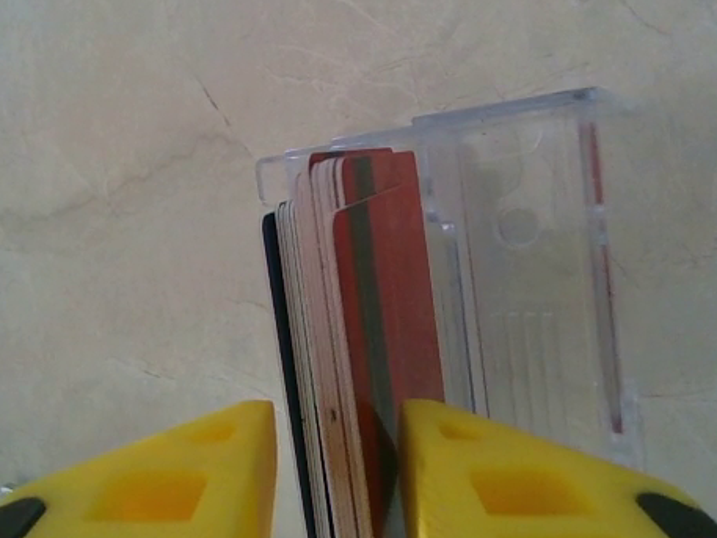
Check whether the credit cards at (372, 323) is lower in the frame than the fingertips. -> No.
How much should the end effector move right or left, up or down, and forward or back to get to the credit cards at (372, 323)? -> To get to the credit cards at (372, 323): 5 mm right, 17 mm up and 5 mm forward.
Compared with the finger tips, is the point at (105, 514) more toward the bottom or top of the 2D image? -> The point at (105, 514) is nearer the bottom of the 2D image than the finger tips.
